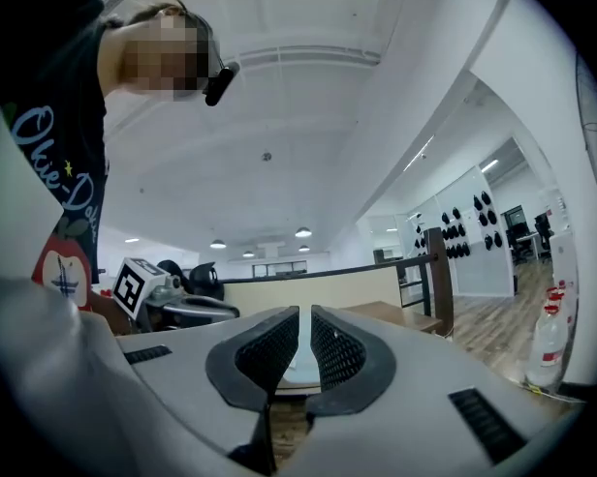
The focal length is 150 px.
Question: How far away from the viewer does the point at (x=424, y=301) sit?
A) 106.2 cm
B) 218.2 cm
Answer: A) 106.2 cm

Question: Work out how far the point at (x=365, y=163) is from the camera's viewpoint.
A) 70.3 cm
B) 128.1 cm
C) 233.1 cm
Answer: C) 233.1 cm

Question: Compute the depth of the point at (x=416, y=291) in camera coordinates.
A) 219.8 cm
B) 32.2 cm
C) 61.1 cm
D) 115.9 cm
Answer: D) 115.9 cm

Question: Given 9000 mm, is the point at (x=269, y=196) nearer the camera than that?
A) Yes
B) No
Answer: A) Yes

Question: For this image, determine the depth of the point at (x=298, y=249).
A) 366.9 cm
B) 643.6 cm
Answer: B) 643.6 cm

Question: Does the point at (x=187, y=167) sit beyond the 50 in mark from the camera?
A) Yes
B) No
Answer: A) Yes

